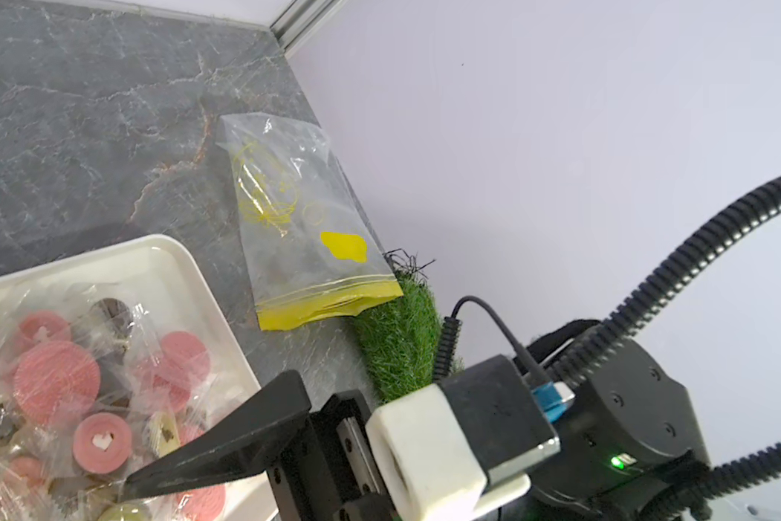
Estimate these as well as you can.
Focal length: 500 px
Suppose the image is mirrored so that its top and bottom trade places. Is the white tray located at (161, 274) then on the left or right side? Left
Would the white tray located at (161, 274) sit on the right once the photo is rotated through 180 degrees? Yes
